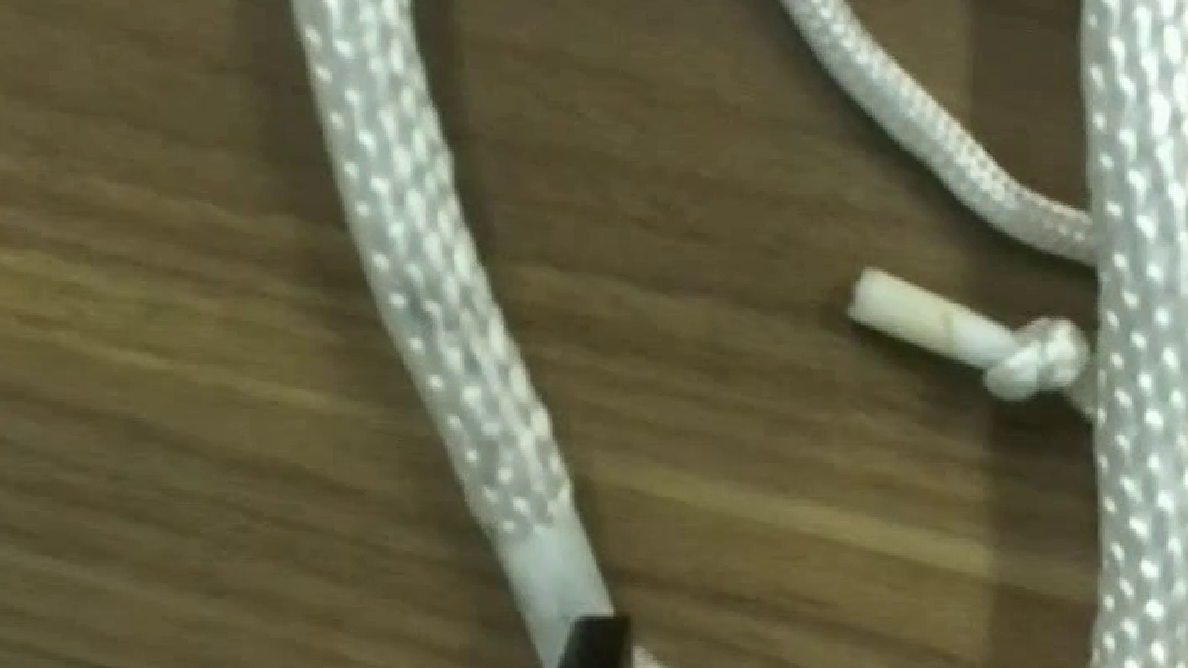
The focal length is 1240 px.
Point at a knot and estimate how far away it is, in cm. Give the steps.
Location: (1048, 359)
Opposite edges: (989, 369), (1088, 346)
Apparent size = sqrt((1088 - 989)**2 + (369 - 346)**2) = 102 px
Real size ~ 1.3 cm
Depth = focal length * real size / apparent size = 1240 * 1.3 / 102 = 15.8 cm
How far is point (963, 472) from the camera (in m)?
0.17
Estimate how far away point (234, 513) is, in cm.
16.6
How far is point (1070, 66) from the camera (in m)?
0.16
